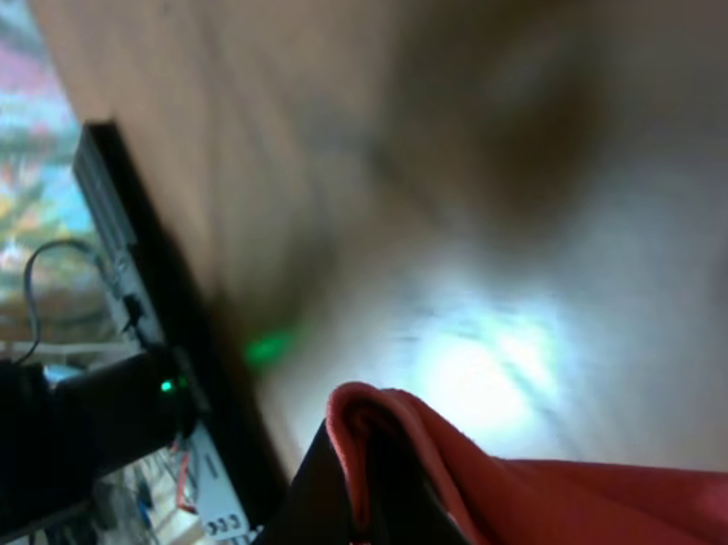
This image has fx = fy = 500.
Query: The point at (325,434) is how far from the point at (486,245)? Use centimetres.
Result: 11.2 cm
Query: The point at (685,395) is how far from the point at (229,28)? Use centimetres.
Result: 24.8 cm
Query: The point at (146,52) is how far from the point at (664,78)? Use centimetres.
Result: 29.6 cm
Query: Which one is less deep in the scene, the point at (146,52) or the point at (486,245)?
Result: the point at (486,245)
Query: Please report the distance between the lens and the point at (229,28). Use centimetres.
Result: 24.8 cm
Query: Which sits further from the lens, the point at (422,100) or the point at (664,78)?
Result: the point at (422,100)
